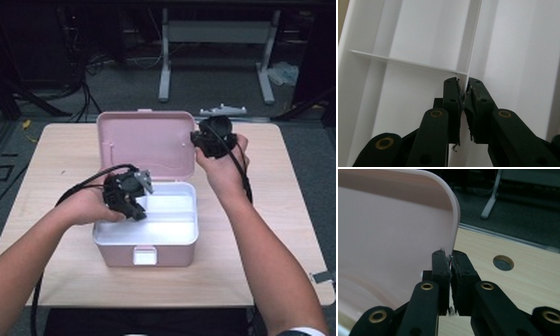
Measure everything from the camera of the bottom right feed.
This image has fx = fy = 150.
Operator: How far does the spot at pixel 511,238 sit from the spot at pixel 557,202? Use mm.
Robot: ~875 mm
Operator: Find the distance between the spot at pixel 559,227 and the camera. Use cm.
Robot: ~150.3 cm
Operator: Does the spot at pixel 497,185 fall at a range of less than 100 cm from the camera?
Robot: no
